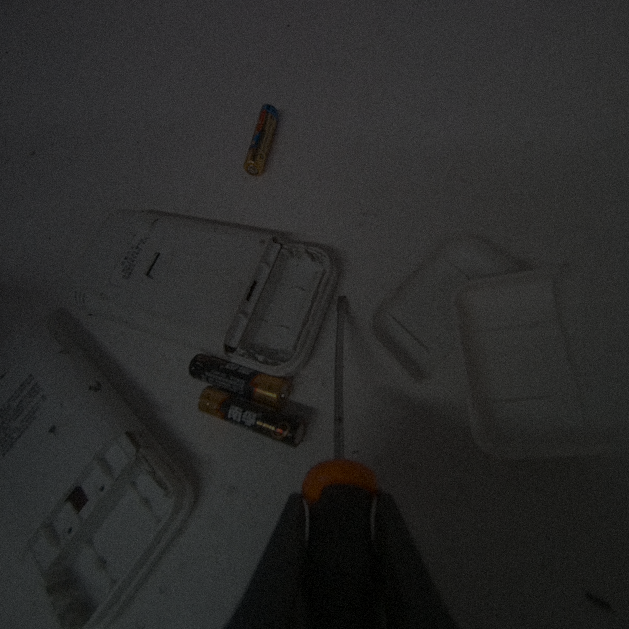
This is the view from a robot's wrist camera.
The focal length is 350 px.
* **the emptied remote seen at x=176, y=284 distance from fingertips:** 111 mm
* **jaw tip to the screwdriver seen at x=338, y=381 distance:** 49 mm
